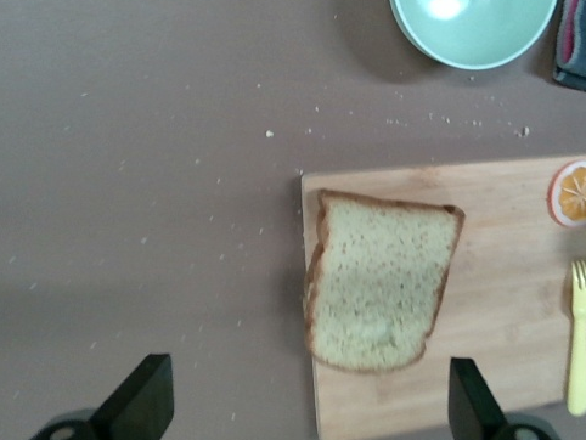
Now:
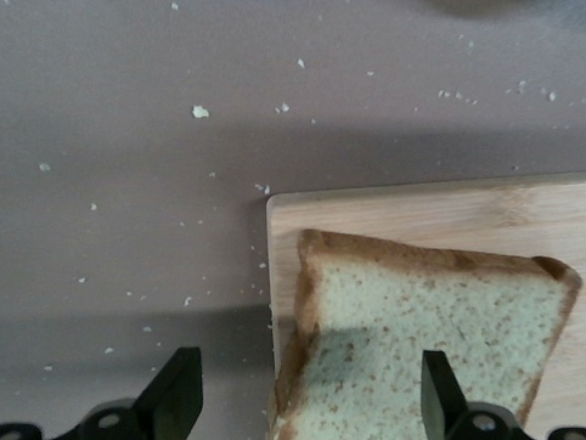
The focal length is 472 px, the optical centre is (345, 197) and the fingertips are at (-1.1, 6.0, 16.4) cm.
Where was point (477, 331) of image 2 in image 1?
[409, 239]
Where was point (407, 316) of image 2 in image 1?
[372, 230]
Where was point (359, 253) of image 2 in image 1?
[347, 197]
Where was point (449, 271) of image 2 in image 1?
[392, 207]
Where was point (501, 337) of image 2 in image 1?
[423, 244]
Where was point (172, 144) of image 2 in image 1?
[255, 149]
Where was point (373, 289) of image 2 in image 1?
[355, 215]
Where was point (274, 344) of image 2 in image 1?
[305, 255]
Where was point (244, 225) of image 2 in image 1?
[290, 191]
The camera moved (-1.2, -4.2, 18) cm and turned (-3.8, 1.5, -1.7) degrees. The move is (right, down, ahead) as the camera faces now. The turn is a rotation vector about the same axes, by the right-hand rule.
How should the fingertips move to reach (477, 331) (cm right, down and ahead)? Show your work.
Match in image 1: (409, 239)
Lens distortion: small
Corrected for the turn = (409, 239) rotated by (3.8, -1.5, 1.7) degrees = (395, 209)
Parallax in y = 209 - 331 = -122 px
Pixels from centre = 209 - 197 = 12 px
Depth = (focal length * move down - pixels from centre * move ahead) / parallax = (472 * (-4.2) - 12 * 18) / (-122) = (-1982.4 - 216) / (-122) = -2198.4 / (-122) = 18.0 cm
Right of the camera = (x - centre x) * depth / focal length = (477 - 345) * 18.0 / 472 = 5.0 cm
Down from the camera = (y - centre y) * depth / focal length = (331 - 197) * 18.0 / 472 = 5.1 cm
Offset = (right, down, depth) - fingertips = (5.0, 5.1, 18.0) - (-1.1, 6.0, 16.4) = (6.1, -0.9, 1.6) cm
Is that point where the fingertips would close? no
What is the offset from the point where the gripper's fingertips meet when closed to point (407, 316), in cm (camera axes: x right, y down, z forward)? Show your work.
Match in image 1: (372, 230)
Lens distortion: small
Corrected for the turn = (372, 230) rotated by (3.8, -1.5, 1.7) degrees = (359, 199)
Parallax in y = 199 - 316 = -117 px
Pixels from centre = 199 - 197 = 2 px
Depth = (focal length * move down - pixels from centre * move ahead) / parallax = (472 * (-4.2) - 2 * 18) / (-117) = (-1982.4 - 36) / (-117) = -2018.4 / (-117) = 17.3 cm
Right of the camera = (x - centre x) * depth / focal length = (407 - 345) * 17.3 / 472 = 2.3 cm
Down from the camera = (y - centre y) * depth / focal length = (316 - 197) * 17.3 / 472 = 4.4 cm
Offset = (right, down, depth) - fingertips = (2.3, 4.4, 17.3) - (-1.1, 6.0, 16.4) = (3.4, -1.6, 0.9) cm
Is that point where the fingertips would close? maybe
